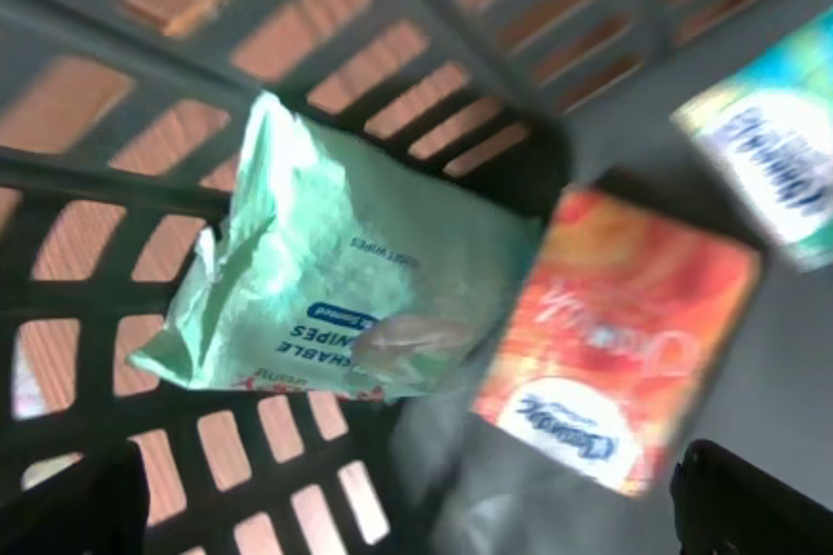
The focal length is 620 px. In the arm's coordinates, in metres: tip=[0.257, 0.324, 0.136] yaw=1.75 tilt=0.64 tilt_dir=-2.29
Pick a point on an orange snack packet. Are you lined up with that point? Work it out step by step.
Orange snack packet: at (639, 283)
Spot straight below the gripper: (529, 388)
Error right in the image ≈ 0.030 m
Error up in the image ≈ 0.029 m
Image right, in the arm's axes = (cos(yaw), sin(yaw)) = (cos(1.75), sin(1.75)) = (-0.178, 0.984)
Image up, in the arm's axes = (-sin(yaw), cos(yaw)) = (-0.984, -0.178)
Move = error right × image right + error up × image up = 0.030 × (-0.178, 0.984) + 0.029 × (-0.984, -0.178) = (-0.034, 0.024) m
New position = tip + move = (0.257, 0.324) + (-0.034, 0.024) = (0.223, 0.348) m
Distance to move = √((-0.034)² + 0.024²) = 0.042 m
Lined up (within 0.02 m)? 0.042 ≥ 0.02, so no
